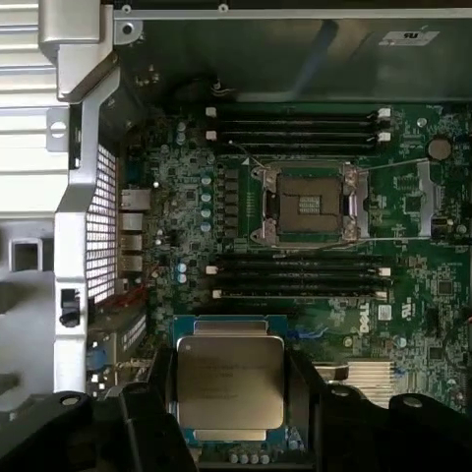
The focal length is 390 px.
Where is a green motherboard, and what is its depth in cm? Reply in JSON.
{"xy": [211, 204], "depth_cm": 35.0}
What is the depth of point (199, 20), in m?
0.200
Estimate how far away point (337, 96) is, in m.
0.339
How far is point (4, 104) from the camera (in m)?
0.369
